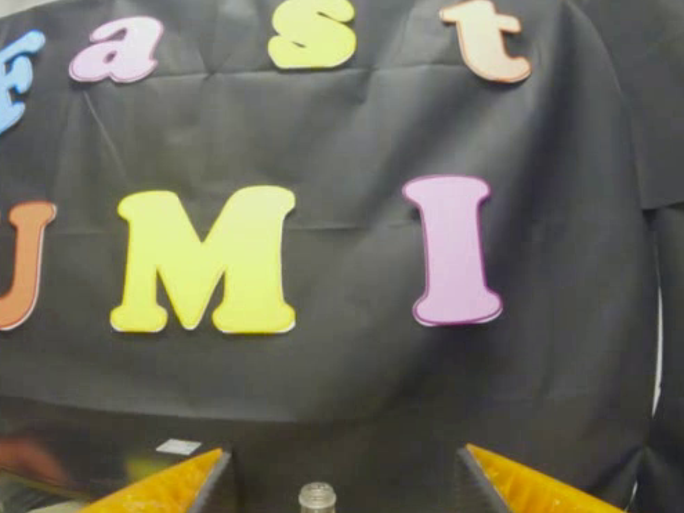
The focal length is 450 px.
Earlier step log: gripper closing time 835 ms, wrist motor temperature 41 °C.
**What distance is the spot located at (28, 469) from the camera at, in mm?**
380 mm

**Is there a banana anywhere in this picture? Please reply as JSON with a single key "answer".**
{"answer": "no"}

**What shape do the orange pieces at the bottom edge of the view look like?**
They look roughly triangular, each narrowing to a point at the top.

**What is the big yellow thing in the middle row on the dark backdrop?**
A letter M

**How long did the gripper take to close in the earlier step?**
835 ms

